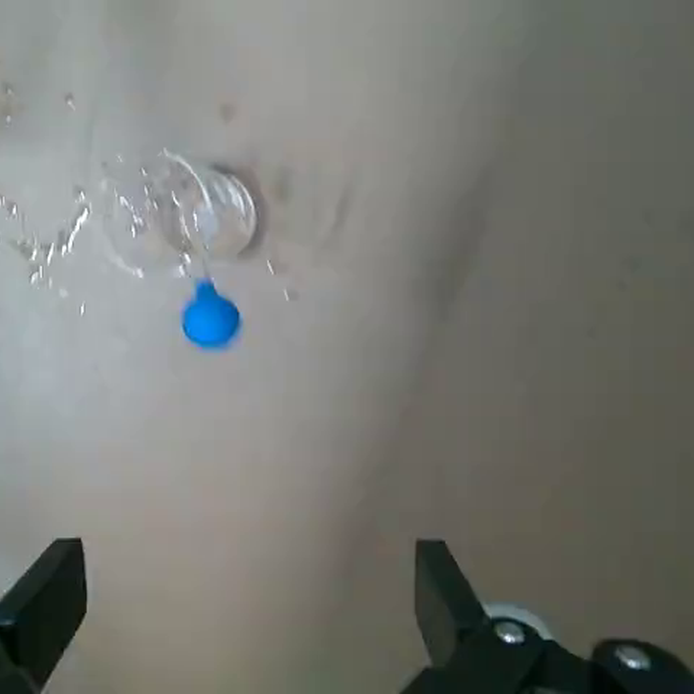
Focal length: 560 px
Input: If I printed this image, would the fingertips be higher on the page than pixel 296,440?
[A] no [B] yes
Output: [A]
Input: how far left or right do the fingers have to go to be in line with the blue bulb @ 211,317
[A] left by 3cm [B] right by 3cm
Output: [A]
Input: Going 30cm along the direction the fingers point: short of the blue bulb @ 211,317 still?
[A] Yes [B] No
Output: [B]
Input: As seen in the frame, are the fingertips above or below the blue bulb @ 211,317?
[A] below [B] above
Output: [A]
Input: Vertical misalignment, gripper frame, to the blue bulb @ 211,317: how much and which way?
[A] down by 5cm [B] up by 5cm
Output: [B]
